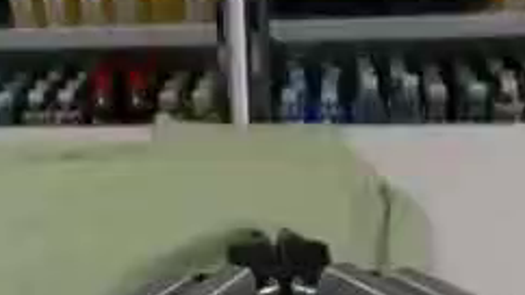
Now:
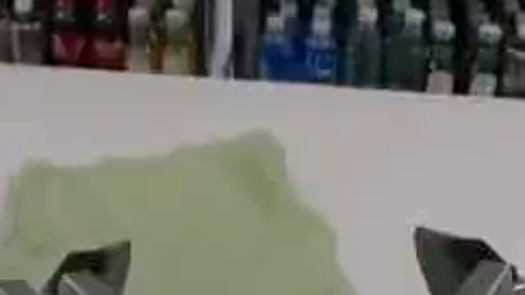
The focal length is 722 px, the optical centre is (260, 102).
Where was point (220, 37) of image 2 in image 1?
[238, 110]
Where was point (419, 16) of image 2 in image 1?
[414, 80]
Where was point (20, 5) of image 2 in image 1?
[63, 96]
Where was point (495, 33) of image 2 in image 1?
[483, 91]
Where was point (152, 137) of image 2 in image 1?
[214, 165]
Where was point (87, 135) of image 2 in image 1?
[165, 166]
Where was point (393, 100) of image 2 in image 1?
[392, 129]
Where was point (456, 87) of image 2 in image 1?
hidden
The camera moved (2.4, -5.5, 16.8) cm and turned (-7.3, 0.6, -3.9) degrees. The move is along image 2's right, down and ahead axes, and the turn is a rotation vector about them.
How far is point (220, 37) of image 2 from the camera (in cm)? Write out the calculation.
Same point in image 1: (238, 110)
Lens distortion: small
Without the rotation = (238, 110) rotated by (7.3, -0.6, 3.9) degrees = (233, 16)
Shift in y = 16 - 37 = -21 px
Pixels from centre = 16 - 102 = -86 px
Depth = (focal length · move down - pixels from centre · move ahead) / shift = (722 · (-5.5) - (-86) · 16.8) / (-21) = (-3971 - (-1444.8)) / (-21) = -2526.2 / (-21) = 120.3 cm
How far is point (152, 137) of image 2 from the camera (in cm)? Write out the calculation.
Same point in image 1: (214, 165)
Lens distortion: small
Without the rotation = (214, 165) rotated by (7.3, -0.6, 3.9) degrees = (205, 69)
Shift in y = 69 - 137 = -68 px
Pixels from centre = 69 - 102 = -33 px
Depth = (focal length · move down - pixels from centre · move ahead) / shift = (722 · (-5.5) - (-33) · 16.8) / (-68) = (-3971 - (-554.4)) / (-68) = -3416.6 / (-68) = 50.2 cm
